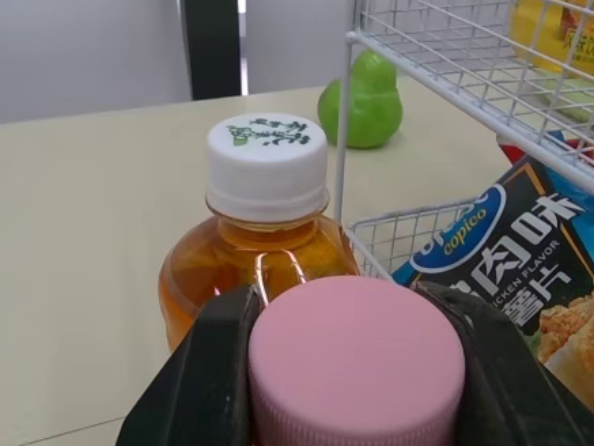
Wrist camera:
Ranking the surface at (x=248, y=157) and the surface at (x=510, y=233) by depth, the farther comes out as the surface at (x=510, y=233).
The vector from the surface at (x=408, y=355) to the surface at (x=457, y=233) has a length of 0.174 m.
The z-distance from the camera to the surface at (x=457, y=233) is 0.237 m.
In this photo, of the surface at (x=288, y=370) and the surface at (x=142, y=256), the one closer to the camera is the surface at (x=288, y=370).
